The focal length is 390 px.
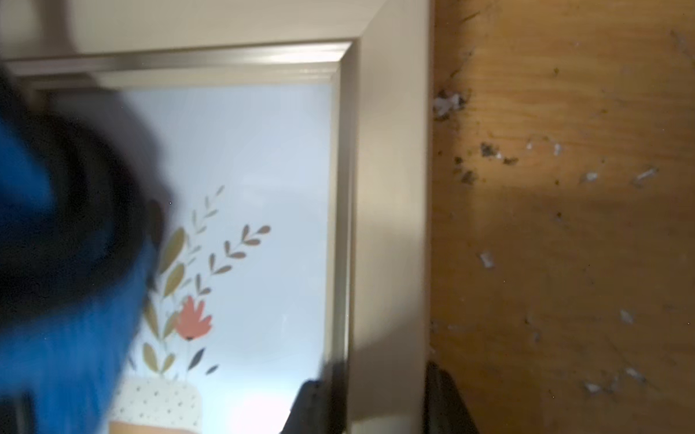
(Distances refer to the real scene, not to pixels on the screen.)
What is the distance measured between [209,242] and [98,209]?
0.030 metres

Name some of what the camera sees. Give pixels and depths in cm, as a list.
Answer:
- table [640,133]: 9.2 cm

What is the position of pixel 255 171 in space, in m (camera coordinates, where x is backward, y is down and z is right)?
(-0.108, -0.012, -0.026)

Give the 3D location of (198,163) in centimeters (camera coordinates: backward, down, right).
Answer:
(-11.2, -1.5, -4.3)

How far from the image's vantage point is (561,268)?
96mm

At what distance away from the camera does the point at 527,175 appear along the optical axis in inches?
3.82

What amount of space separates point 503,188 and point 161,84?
10.2 centimetres

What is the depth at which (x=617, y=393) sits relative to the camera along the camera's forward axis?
93 millimetres

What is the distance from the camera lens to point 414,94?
0.094m

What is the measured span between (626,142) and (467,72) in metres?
0.041

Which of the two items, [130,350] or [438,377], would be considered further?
[130,350]

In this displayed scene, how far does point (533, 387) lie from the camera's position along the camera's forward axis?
0.318 ft

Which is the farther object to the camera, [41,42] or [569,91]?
[41,42]

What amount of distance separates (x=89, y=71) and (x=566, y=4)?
137 millimetres

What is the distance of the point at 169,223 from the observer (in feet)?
0.372

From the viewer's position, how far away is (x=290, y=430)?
0.076m

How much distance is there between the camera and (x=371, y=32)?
0.318 ft
